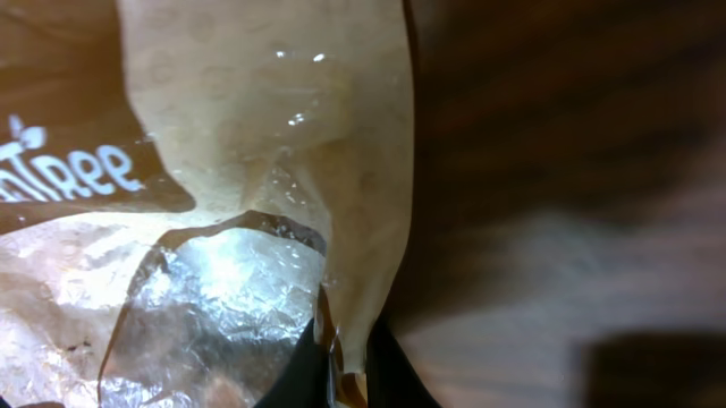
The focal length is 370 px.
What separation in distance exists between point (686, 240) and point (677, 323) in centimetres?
1.9

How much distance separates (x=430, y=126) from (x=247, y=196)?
0.045 meters

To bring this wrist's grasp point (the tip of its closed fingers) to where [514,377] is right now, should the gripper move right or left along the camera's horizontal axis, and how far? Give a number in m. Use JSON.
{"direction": "right", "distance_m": 0.038}

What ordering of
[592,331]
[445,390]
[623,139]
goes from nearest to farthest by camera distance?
[623,139]
[592,331]
[445,390]

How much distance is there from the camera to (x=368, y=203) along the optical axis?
0.244ft

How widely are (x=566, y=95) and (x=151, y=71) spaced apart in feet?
0.234

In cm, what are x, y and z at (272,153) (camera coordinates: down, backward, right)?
(-1.0, -7.3, -1.7)

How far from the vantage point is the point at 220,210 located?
8.9 cm

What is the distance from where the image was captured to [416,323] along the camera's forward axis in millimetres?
89

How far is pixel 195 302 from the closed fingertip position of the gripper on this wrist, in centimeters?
5.3

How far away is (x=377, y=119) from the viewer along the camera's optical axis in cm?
6.4

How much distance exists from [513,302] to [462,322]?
0.045ft

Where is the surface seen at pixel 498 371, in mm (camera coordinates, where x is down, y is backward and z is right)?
(41, -90, 34)

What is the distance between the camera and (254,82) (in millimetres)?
65

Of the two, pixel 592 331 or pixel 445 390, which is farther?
pixel 445 390

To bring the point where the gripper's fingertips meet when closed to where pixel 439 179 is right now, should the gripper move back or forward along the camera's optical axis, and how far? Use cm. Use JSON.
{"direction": "back", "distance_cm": 2.9}

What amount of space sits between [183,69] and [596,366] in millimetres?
103

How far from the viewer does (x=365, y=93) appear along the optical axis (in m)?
0.062

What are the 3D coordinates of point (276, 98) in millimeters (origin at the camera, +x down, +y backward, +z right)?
(-19, -66, -15)

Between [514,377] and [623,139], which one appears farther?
[514,377]

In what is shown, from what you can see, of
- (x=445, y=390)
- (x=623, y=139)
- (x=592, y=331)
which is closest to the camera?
(x=623, y=139)

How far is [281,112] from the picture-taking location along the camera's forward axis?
0.067m

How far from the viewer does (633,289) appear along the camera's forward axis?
0.065 m

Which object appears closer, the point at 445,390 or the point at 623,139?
the point at 623,139

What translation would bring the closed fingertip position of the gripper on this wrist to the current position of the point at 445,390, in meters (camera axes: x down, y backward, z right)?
(0.017, -0.007, 0.024)

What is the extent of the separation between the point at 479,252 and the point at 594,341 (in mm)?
31

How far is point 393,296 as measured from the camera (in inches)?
3.42
